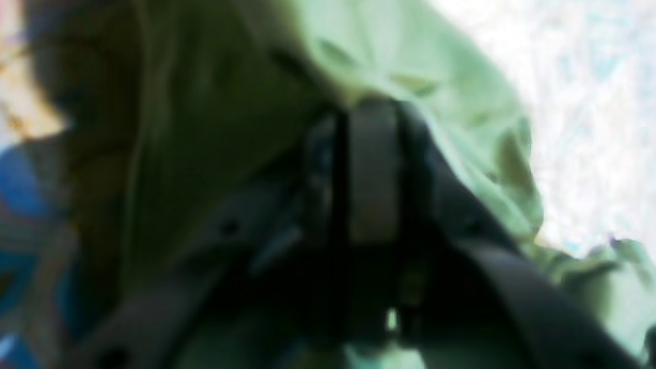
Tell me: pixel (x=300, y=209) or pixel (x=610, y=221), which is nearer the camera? pixel (x=300, y=209)
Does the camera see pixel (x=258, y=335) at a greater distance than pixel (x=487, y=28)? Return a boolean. false
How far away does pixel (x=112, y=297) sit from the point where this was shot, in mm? 149 millimetres
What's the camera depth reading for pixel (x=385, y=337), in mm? 106 millimetres
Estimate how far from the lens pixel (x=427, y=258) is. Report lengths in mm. 94 millimetres
